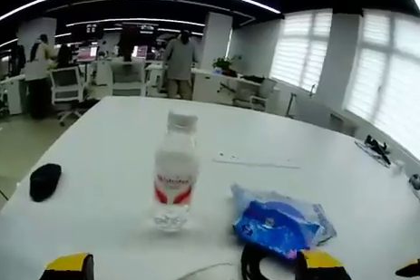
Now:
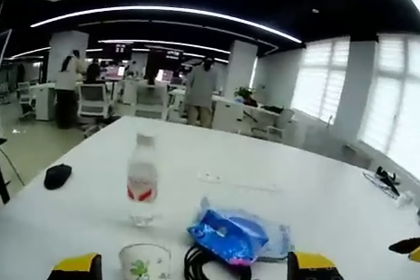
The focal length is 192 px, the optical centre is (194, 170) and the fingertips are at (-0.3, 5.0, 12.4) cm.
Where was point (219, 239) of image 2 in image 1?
[270, 233]
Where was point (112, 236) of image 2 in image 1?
[140, 252]
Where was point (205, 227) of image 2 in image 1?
[251, 222]
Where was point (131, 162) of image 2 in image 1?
[158, 155]
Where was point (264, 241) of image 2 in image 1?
[315, 227]
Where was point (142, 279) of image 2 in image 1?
out of view
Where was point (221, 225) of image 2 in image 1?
[268, 216]
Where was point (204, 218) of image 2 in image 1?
[246, 211]
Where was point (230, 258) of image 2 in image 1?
[287, 252]
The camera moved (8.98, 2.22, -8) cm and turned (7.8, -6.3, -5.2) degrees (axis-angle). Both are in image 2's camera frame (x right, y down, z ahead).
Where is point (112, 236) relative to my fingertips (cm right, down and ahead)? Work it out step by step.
Match in image 1: (140, 252)
Lens distortion: large, but it has little effect on this depth
Corrected for the turn = (140, 252) rotated by (-7.8, 6.3, 5.2) degrees = (151, 277)
Parallax in y = 277 - 236 = 41 px
Pixels from centre = 277 - 170 = 107 px
Depth = (focal length · move down - pixels from centre · move ahead) / parallax = (192 · 2.22 - 107 · (-8)) / 41 = (426.24 - (-856)) / 41 = 1282.24 / 41 = 31.3 cm
Right of the camera ≈ -14.9 cm
Down from the camera ≈ 11.9 cm
Offset = (right, down, depth) - fingertips = (-14.9, 11.9, 31.3) - (-0.3, 5.0, 12.4) = (-14.6, 6.9, 18.9) cm
Between the fingers? no
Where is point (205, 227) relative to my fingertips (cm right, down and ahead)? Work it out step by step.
Match in image 1: (251, 222)
Lens distortion: small
Corrected for the turn = (251, 222) rotated by (-7.8, 6.3, 5.2) degrees = (272, 261)
Parallax in x = 272 - 205 = 67 px
Pixels from centre = 272 - 194 = 78 px
Depth = (focal length · move right - pixels from centre · move ahead) / parallax = (192 · 8.98 - 78 · (-8)) / 67 = (1724.16 - (-624)) / 67 = 2348.16 / 67 = 35.0 cm
Right of the camera ≈ 2.1 cm
Down from the camera ≈ 10.7 cm
Offset = (right, down, depth) - fingertips = (2.1, 10.7, 35.0) - (-0.3, 5.0, 12.4) = (2.4, 5.7, 22.6) cm
Between the fingers? no
